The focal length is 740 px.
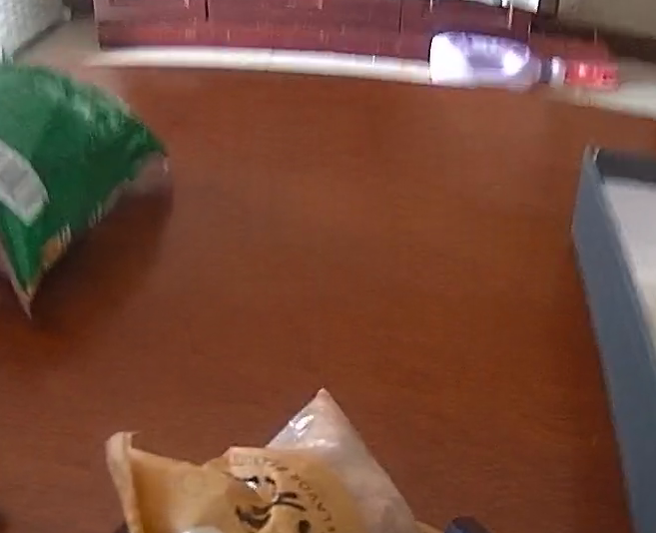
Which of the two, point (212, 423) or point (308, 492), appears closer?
point (308, 492)

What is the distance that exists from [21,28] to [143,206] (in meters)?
2.035

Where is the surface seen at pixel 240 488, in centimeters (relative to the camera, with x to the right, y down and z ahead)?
(-1.4, 3.5, 11.5)

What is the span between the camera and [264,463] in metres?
0.121

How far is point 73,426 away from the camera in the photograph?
0.219 metres

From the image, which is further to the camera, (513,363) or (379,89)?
(379,89)

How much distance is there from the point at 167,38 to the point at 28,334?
6.218ft

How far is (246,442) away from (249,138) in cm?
21.7

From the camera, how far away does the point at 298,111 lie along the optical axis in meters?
0.426

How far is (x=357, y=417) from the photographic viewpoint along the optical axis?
0.226 m

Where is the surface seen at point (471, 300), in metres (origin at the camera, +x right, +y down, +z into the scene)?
(0.054, 0.012, 0.279)

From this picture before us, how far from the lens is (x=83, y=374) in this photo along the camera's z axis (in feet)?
0.785

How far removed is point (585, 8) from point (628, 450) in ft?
7.259

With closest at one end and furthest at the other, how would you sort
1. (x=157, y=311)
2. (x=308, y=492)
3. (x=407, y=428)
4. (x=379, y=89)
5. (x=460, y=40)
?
(x=308, y=492) → (x=407, y=428) → (x=157, y=311) → (x=379, y=89) → (x=460, y=40)

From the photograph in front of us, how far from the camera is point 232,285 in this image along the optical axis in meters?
0.282

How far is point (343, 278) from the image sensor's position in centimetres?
28.7

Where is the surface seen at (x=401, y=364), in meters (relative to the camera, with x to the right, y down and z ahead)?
(0.025, 0.033, 0.247)

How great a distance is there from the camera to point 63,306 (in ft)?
0.887

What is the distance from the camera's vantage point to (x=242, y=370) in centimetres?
24.2

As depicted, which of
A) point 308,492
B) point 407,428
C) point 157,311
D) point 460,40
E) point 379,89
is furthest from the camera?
point 460,40

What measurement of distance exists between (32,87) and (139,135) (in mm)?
57

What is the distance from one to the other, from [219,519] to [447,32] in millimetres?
1889

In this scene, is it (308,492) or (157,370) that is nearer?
(308,492)
